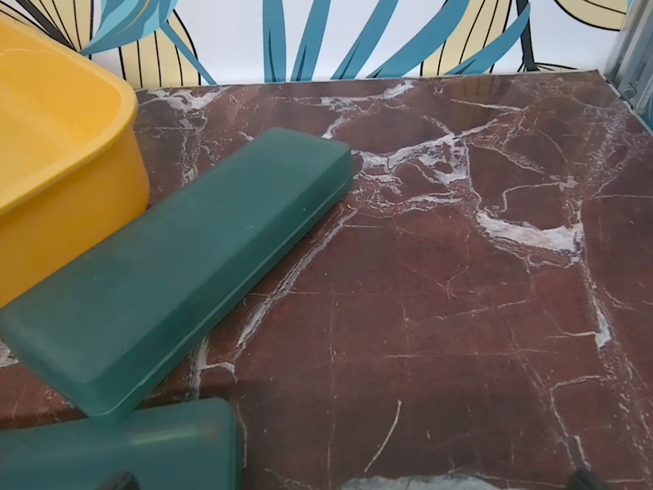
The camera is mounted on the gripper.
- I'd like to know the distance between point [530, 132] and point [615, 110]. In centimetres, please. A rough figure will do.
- 8 cm or so.
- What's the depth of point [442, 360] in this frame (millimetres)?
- It's about 213 mm away.
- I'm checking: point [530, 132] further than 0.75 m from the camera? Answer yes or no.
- no
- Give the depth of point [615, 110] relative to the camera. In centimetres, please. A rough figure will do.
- Approximately 35 cm.
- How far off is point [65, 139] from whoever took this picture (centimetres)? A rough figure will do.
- That's 34 cm.
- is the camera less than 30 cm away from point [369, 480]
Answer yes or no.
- yes
